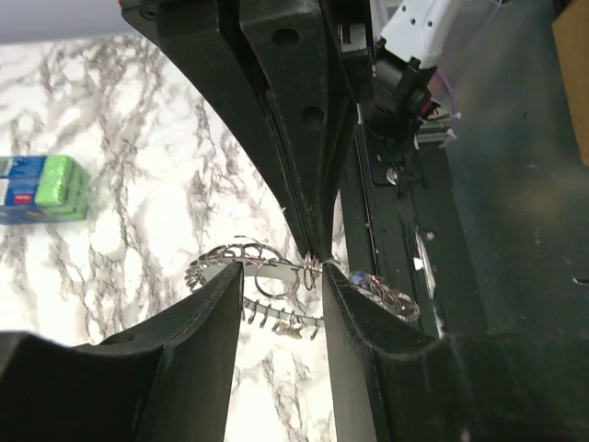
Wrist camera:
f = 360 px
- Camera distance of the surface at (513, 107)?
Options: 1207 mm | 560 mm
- 560 mm
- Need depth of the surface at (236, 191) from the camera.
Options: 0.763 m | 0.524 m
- 0.524 m
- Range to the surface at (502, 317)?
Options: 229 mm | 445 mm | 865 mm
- 445 mm
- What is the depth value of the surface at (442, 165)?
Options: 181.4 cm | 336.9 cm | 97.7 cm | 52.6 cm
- 52.6 cm
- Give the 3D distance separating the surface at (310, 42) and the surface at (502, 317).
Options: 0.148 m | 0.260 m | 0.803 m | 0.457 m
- 0.457 m
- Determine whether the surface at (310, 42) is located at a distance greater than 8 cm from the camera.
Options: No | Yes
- Yes
